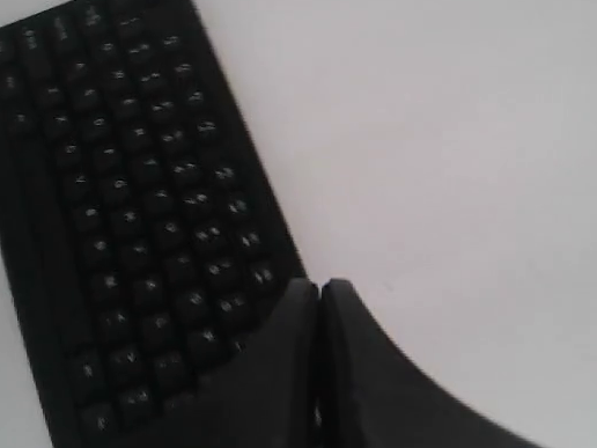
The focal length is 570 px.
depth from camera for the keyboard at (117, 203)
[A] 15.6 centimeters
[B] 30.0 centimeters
B
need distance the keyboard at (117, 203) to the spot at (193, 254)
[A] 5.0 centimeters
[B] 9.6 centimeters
A
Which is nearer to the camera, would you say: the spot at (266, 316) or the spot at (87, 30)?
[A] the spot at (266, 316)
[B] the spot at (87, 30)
A
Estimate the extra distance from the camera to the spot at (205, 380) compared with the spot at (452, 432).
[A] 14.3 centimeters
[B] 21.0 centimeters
B
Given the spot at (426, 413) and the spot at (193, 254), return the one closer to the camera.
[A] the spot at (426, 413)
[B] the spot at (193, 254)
A
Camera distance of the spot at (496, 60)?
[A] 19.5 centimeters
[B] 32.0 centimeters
B
